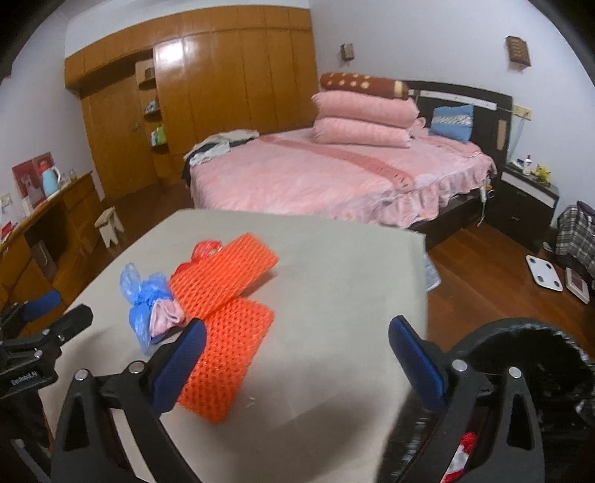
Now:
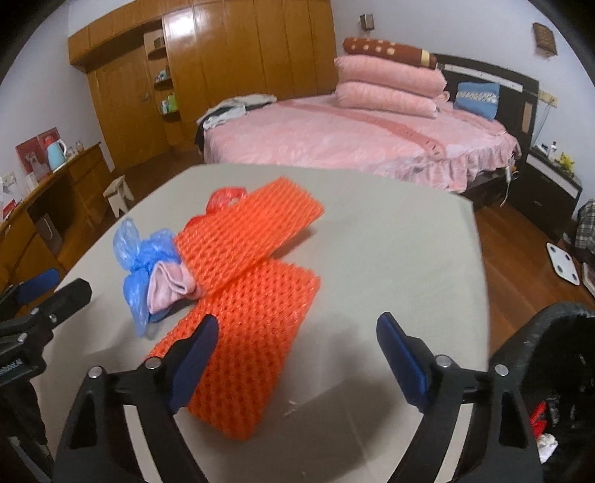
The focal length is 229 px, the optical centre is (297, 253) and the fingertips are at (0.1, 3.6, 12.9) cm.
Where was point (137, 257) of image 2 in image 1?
[139, 294]
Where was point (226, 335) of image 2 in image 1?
[206, 352]
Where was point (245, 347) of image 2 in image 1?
[219, 359]
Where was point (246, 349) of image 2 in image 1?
[220, 361]
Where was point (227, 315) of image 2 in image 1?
[207, 337]
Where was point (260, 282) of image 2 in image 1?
[231, 314]
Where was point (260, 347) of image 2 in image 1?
[229, 360]
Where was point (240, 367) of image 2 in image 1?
[215, 373]
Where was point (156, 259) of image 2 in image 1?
[155, 296]
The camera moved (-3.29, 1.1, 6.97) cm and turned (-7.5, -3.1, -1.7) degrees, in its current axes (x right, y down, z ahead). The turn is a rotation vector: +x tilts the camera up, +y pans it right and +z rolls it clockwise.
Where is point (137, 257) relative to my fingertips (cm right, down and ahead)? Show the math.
In image 1: (139, 294)
Lens distortion: too large to triangulate
Depth ≈ 19.1 cm
Right of the camera ≈ -16.3 cm
Down from the camera ≈ 0.4 cm
Offset = (right, down, depth) - fingertips = (-16.3, 0.4, 19.1) - (0.1, 3.6, 12.9) = (-16.4, -3.2, 6.2) cm
Would closing now pinch that exact spot? no
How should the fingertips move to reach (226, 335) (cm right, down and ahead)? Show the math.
In image 1: (206, 352)
Lens distortion: too large to triangulate
Depth ≈ 15.2 cm
Right of the camera ≈ -5.1 cm
Down from the camera ≈ 5.9 cm
Offset = (right, down, depth) - fingertips = (-5.1, 5.9, 15.2) - (0.1, 3.6, 12.9) = (-5.2, 2.3, 2.3) cm
Would closing now pinch that exact spot? no
